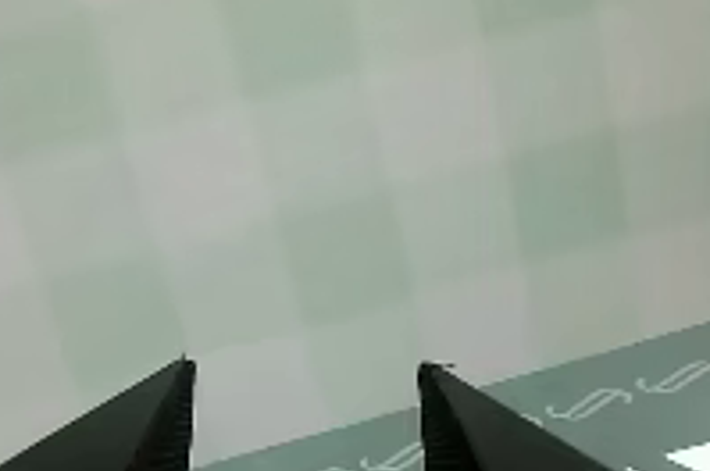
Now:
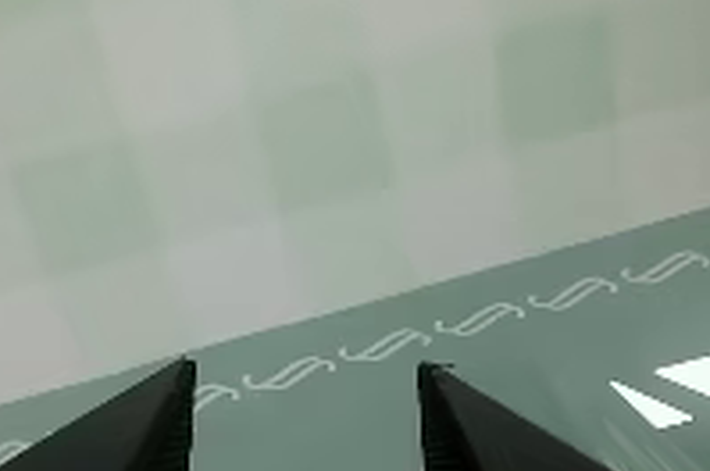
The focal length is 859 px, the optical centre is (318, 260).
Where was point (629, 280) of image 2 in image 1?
[645, 390]
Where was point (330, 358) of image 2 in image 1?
[351, 469]
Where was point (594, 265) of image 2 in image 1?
[609, 376]
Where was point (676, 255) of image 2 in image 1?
[689, 365]
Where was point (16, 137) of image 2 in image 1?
[53, 259]
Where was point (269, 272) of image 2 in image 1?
[292, 386]
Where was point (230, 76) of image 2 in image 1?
[256, 201]
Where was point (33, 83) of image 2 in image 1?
[72, 210]
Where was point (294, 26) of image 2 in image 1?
[316, 154]
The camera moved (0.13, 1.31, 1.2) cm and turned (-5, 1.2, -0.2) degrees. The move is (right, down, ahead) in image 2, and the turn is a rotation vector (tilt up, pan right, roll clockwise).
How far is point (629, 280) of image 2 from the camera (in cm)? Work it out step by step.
In image 1: (645, 390)
Lens distortion: small
Without the rotation = (645, 390) rotated by (5, -1.2, 0.2) degrees = (621, 315)
Parallax in y = 315 - 280 = 35 px
Pixels from centre = 315 - 260 = 55 px
Depth = (focal length * move down - pixels from centre * move ahead) / parallax = (859 * 1.31 - 55 * 1.2) / 35 = (1125.29 - 66) / 35 = 1059.29 / 35 = 30.3 cm
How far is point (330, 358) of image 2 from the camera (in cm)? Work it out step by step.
In image 1: (351, 469)
Lens distortion: small
Without the rotation = (351, 469) rotated by (5, -1.2, 0.2) degrees = (332, 391)
Parallax in y = 391 - 358 = 33 px
Pixels from centre = 391 - 260 = 131 px
Depth = (focal length * move down - pixels from centre * move ahead) / parallax = (859 * 1.31 - 131 * 1.2) / 33 = (1125.29 - 157.2) / 33 = 968.09 / 33 = 29.3 cm
